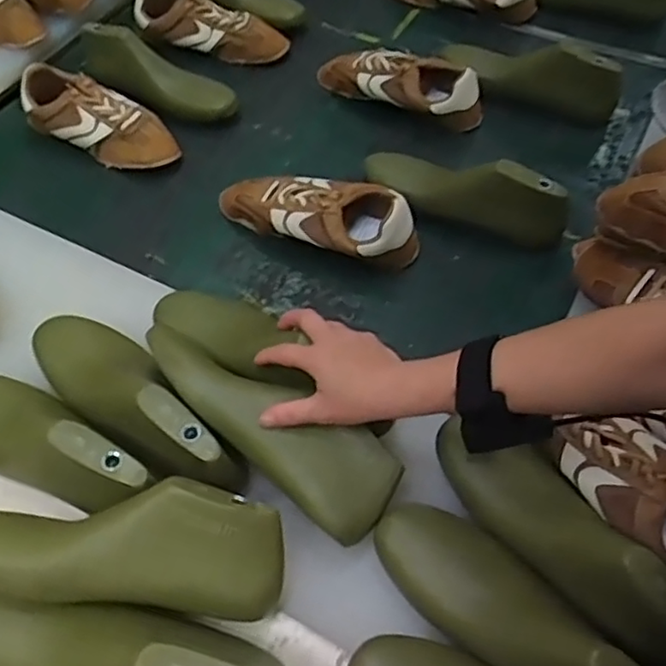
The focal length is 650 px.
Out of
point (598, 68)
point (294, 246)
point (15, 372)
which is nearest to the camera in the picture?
point (15, 372)

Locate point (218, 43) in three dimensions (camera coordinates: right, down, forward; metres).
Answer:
(-0.179, -0.455, 1.025)

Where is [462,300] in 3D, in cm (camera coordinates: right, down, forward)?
(15.4, -3.8, 77.5)

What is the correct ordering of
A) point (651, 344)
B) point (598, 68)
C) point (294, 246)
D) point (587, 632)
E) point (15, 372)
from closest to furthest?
point (651, 344) → point (587, 632) → point (15, 372) → point (294, 246) → point (598, 68)

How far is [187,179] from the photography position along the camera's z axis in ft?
2.944

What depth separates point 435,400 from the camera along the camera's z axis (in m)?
0.488

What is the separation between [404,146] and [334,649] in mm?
646

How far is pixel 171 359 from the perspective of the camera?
1.813 feet

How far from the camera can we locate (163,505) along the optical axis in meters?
0.477

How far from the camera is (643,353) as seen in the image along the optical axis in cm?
40.7

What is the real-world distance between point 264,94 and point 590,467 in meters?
0.718

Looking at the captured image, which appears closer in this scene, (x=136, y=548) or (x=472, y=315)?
(x=136, y=548)

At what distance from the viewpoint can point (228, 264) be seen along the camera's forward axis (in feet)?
2.634

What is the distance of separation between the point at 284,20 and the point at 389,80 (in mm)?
276

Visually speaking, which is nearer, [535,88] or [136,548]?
[136,548]

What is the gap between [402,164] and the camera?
0.862 m

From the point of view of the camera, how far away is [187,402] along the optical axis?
544 mm

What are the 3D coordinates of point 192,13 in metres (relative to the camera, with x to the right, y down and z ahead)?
(-0.218, -0.495, 1.011)

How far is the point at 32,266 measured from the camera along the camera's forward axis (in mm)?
750

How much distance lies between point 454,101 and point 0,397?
67.3 cm

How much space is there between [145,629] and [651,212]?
0.529 meters

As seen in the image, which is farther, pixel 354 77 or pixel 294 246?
pixel 354 77

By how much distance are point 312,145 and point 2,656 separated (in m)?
0.699
